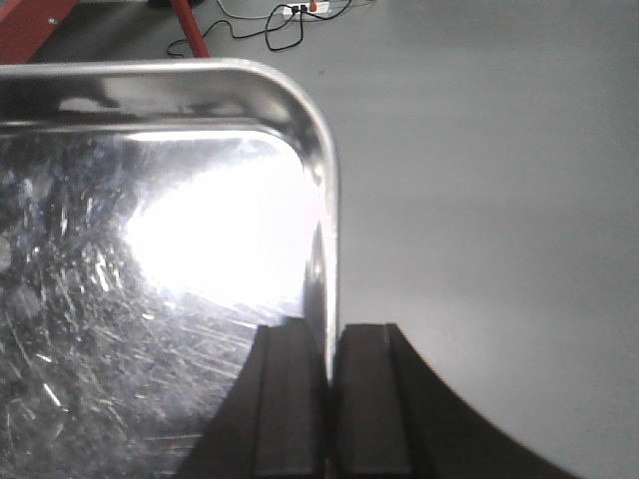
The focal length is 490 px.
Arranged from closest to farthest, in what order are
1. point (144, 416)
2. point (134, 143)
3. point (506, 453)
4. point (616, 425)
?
1. point (506, 453)
2. point (144, 416)
3. point (134, 143)
4. point (616, 425)

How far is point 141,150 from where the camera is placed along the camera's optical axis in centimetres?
20.6

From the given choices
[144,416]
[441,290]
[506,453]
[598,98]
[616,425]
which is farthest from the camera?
[598,98]

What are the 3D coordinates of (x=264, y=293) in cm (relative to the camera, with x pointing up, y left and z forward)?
(-2.6, 2.0, 18.2)

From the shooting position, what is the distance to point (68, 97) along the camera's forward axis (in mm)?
202

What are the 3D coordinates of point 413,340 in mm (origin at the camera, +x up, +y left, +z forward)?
(-286, -231, 1208)

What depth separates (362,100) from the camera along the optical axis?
68.81 inches

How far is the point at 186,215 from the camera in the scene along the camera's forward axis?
0.20 m

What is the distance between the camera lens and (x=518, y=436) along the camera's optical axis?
102.6cm

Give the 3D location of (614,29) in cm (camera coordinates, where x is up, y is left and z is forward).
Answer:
(67.4, -102.3, 172.4)

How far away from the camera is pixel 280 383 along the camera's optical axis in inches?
3.76

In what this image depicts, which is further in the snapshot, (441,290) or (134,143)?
(441,290)

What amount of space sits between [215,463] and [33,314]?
0.15 m

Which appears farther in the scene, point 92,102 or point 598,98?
point 598,98

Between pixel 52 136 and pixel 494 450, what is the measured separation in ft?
0.69

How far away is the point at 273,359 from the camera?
0.334ft

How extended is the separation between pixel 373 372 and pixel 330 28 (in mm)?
2112

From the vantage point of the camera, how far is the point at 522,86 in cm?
164.4

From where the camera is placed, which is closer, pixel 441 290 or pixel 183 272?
pixel 183 272

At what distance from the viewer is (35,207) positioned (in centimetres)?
20.7

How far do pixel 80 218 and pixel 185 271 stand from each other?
51 mm

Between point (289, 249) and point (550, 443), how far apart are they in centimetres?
107.3

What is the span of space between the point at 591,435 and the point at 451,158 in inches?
32.28
